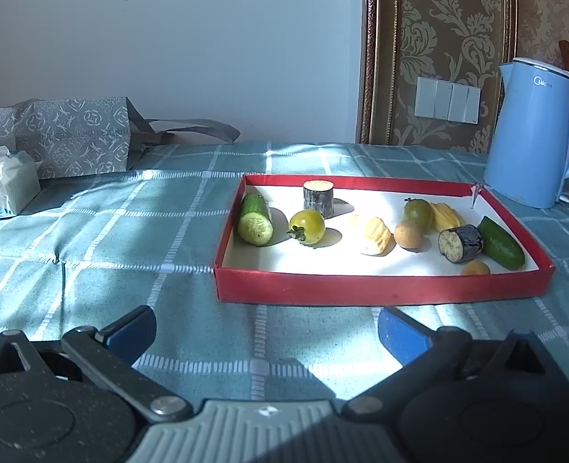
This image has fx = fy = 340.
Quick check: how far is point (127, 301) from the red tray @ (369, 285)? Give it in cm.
19.4 centimetres

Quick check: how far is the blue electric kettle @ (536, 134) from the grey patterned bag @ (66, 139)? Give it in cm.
75.0 centimetres

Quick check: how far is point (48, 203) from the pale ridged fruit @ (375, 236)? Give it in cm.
43.9 centimetres

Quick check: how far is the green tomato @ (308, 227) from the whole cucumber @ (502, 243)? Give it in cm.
20.4 centimetres

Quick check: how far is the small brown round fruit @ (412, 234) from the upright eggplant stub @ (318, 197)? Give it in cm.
10.8 centimetres

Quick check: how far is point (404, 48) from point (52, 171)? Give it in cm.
71.1 centimetres

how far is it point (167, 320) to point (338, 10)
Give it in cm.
68.2 centimetres

